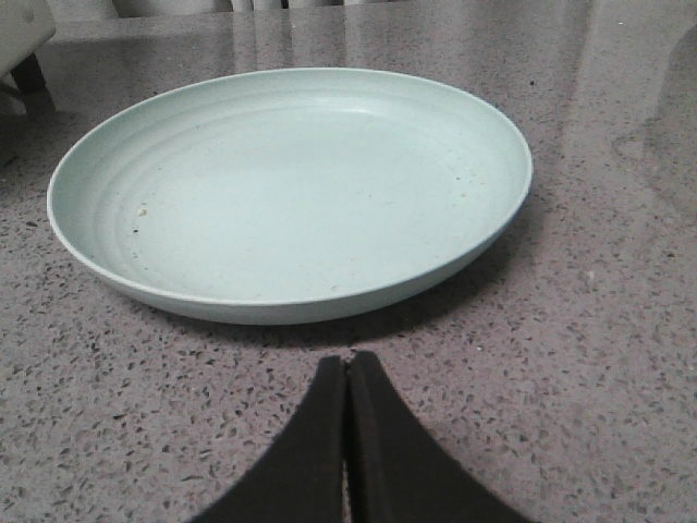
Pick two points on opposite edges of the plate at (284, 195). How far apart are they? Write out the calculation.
Physical span ≈ 18.6 cm
Edge pixels: (48, 196), (524, 196)
Apparent span = 524 - 48 = 476 px
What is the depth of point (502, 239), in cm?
22.6
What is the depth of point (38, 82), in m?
0.38
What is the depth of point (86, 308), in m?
0.20
